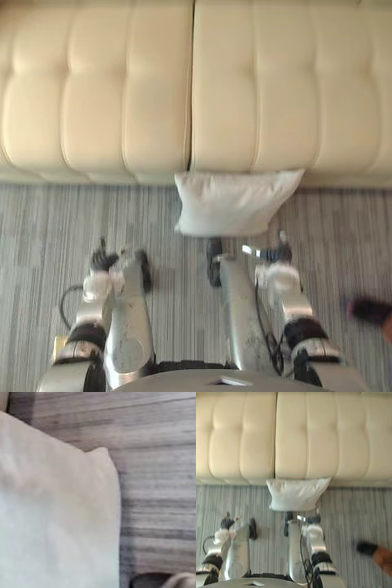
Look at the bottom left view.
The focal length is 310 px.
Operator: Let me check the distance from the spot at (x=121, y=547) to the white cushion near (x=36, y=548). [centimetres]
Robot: 22.8 centimetres.
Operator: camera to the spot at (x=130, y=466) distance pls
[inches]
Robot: 21.7 inches.
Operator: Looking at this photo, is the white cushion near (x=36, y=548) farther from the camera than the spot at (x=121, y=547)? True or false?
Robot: False.
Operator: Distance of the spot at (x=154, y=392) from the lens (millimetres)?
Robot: 575 millimetres.
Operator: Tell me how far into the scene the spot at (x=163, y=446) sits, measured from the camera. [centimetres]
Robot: 54.9 centimetres.
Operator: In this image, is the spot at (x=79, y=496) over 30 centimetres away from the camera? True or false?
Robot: True.
